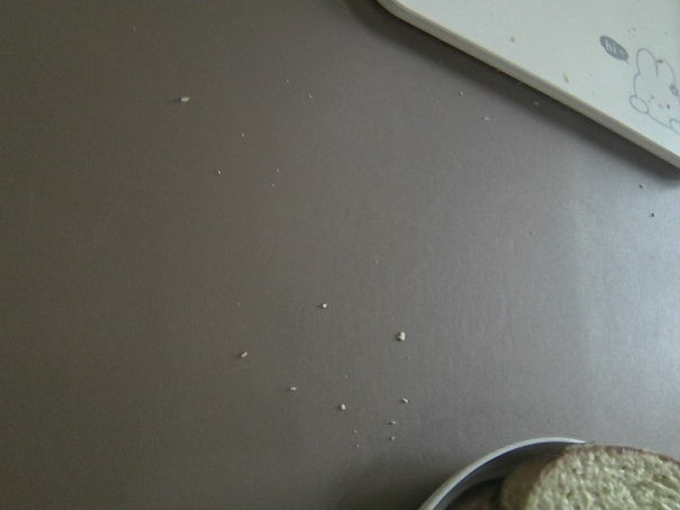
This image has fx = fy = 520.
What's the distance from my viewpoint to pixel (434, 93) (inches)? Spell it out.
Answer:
Eleven inches.
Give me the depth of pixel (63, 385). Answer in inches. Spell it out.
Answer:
Seven inches.
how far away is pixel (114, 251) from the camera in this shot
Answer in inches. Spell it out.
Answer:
Eight inches.
